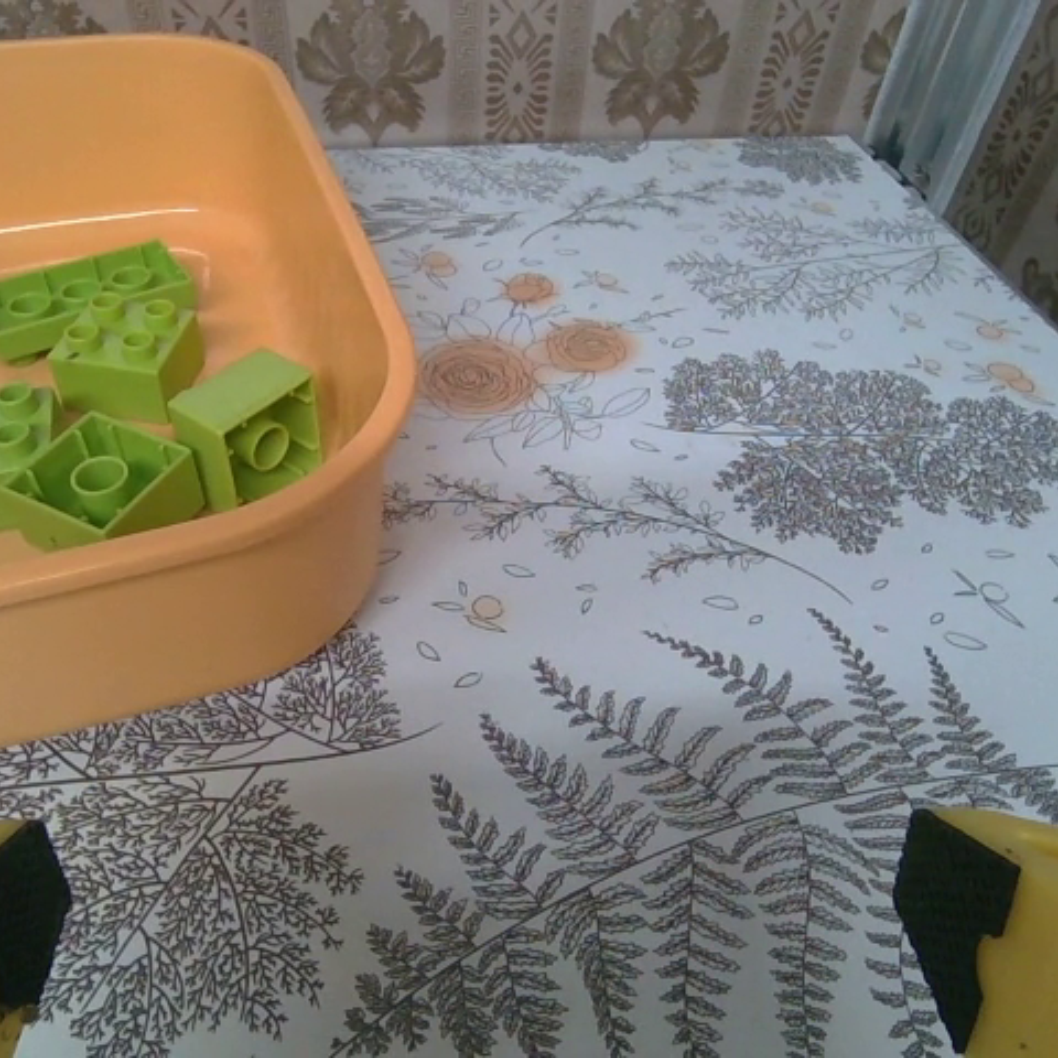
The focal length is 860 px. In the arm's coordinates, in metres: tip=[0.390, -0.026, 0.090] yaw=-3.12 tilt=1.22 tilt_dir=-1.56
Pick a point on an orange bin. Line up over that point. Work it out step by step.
Orange bin: at (93, 642)
Where the gripper would land: (471, 1046)
Error right in the picture ≈ -0.067 m
Error up in the picture ≈ 0.052 m
Picture right, in the arm's axes = (cos(yaw), sin(yaw)) = (cos(-3.12), sin(-3.12)) = (-1.000, -0.022)
Picture up, in the arm's axes = (-sin(yaw), cos(yaw)) = (0.022, -1.000)
Move = error right * picture right + error up * picture up = -0.067 * (-1.000, -0.022) + 0.052 * (0.022, -1.000) = (0.068, -0.051) m
Goal = tip + move = (0.390, -0.026) + (0.068, -0.051) = (0.458, -0.077) m
Length of the move = sqrt(0.068^2 + (-0.051)^2) = 0.085 m
Lined up before moving (within 0.02 m)? 0.085 >= 0.02, so no
